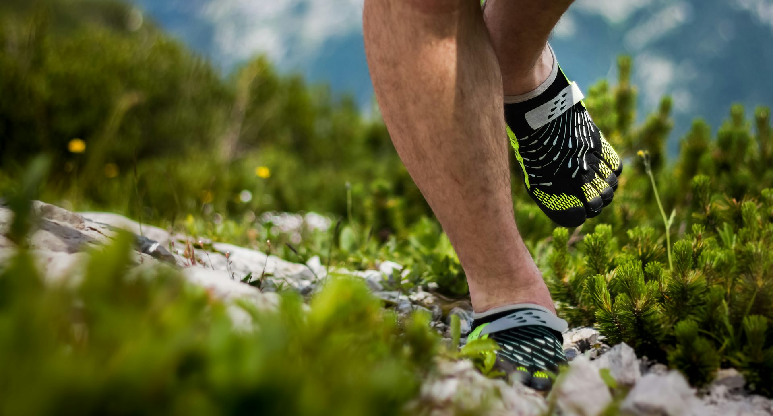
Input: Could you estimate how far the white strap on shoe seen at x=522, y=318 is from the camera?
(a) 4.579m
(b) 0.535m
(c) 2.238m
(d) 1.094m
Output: b
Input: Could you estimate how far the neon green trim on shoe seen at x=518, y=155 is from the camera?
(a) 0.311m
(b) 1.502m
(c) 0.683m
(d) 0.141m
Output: c
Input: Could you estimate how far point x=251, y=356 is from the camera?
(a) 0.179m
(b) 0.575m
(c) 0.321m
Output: c
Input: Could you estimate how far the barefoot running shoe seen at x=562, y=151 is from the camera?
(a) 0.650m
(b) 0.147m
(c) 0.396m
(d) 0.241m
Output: a
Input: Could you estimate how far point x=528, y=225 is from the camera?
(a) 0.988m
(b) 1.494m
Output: a
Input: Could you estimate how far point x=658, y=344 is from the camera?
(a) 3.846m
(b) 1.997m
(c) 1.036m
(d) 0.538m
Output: d
